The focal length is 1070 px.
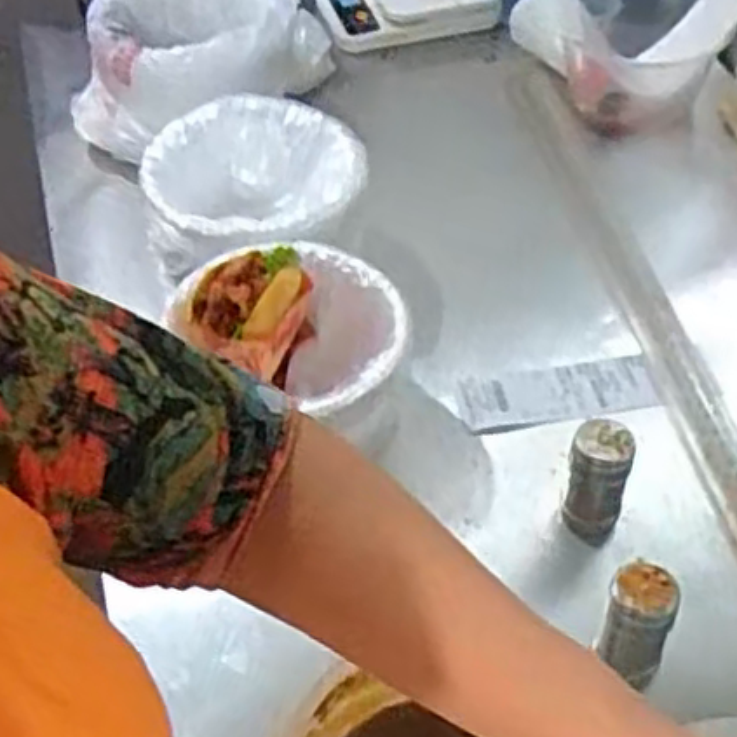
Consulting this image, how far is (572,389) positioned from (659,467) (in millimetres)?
106

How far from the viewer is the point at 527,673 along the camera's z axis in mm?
371

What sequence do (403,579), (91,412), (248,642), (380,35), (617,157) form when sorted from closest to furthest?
(91,412) < (403,579) < (248,642) < (617,157) < (380,35)

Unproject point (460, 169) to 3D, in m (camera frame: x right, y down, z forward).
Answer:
(0.095, -0.203, 1.118)

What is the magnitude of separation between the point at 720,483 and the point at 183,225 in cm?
45.3

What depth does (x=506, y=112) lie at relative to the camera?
3.754ft

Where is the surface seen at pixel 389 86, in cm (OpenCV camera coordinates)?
(2.3, -30.6, 119.4)

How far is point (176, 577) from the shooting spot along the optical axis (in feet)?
1.498

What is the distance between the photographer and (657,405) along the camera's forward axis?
84.0 cm

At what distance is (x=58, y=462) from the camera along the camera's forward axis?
13.38 inches

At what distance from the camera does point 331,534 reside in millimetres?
415

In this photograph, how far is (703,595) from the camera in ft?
2.430

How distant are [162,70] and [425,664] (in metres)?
0.743

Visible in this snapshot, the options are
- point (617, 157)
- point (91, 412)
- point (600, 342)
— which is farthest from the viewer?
point (617, 157)

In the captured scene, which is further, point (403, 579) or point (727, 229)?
point (727, 229)

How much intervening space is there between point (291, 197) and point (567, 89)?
343mm

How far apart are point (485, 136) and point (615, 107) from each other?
134mm

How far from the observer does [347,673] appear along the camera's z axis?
0.508 m

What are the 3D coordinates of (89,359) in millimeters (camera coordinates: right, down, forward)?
(-91, -3, 352)

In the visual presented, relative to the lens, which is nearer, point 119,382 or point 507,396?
point 119,382

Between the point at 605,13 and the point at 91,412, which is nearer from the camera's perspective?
the point at 91,412

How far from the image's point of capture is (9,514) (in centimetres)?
30.7

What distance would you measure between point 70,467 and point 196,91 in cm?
71.2
